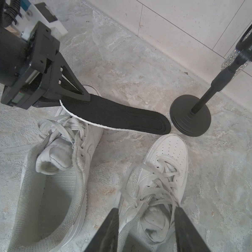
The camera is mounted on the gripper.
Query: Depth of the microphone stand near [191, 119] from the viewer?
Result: Measured from the camera, the microphone stand near [191, 119] is 35.4 cm away.
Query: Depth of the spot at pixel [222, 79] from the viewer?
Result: Measured from the camera, the spot at pixel [222, 79] is 25.5 cm away.
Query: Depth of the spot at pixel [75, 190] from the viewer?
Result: Measured from the camera, the spot at pixel [75, 190] is 21.5 cm away.
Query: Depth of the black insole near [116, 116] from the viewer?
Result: Measured from the camera, the black insole near [116, 116] is 26.9 cm away.
